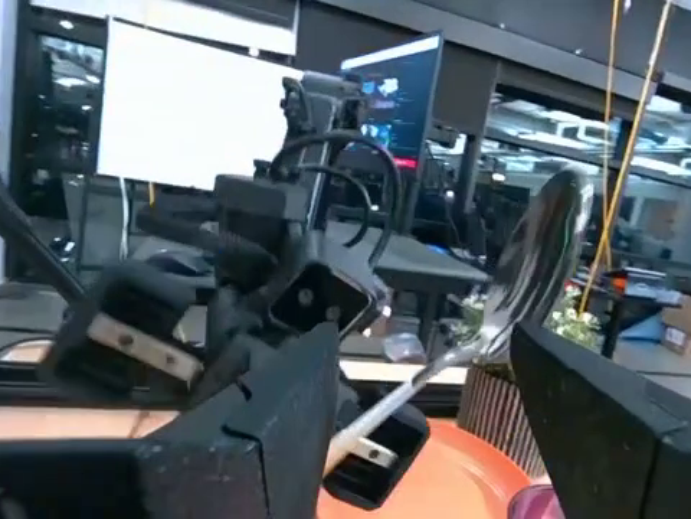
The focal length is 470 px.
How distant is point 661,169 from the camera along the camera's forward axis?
172.02 inches

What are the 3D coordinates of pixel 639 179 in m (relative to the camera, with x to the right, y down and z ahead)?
(2.944, -0.801, 4.366)

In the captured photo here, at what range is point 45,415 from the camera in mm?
544

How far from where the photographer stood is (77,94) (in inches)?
122.99

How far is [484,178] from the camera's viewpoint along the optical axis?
3965 millimetres

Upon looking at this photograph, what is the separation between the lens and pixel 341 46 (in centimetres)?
331.8

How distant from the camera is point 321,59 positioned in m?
3.311

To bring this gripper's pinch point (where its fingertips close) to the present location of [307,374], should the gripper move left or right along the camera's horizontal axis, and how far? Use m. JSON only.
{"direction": "left", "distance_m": 0.028}

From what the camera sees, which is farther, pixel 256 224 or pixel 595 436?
pixel 256 224

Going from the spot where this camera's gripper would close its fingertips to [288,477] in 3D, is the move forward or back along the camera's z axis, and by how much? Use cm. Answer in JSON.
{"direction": "back", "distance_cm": 3.8}

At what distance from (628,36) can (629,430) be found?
4808 mm

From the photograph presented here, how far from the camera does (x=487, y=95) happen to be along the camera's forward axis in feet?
11.966

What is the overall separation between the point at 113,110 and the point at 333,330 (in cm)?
333.8

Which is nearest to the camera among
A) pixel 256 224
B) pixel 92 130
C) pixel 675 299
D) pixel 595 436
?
pixel 595 436

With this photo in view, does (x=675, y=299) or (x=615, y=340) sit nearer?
(x=675, y=299)

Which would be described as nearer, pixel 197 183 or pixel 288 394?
pixel 288 394

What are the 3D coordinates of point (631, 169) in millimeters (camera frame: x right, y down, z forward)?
(2798, -883, 4284)

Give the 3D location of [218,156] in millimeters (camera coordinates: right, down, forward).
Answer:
(-817, -669, 3114)

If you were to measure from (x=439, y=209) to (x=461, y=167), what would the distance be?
1.308 feet

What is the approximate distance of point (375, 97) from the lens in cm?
122.1

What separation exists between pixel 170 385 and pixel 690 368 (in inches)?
201.22

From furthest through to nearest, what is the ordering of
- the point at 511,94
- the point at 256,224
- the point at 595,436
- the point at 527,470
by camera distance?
the point at 511,94
the point at 527,470
the point at 256,224
the point at 595,436

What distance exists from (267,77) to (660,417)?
3.279 m

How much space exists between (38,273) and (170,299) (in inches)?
16.07

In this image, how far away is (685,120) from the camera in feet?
14.061

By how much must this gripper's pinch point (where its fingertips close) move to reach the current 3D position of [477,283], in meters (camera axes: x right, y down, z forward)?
(0.294, 0.038, 0.980)

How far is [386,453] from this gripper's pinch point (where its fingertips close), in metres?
0.126
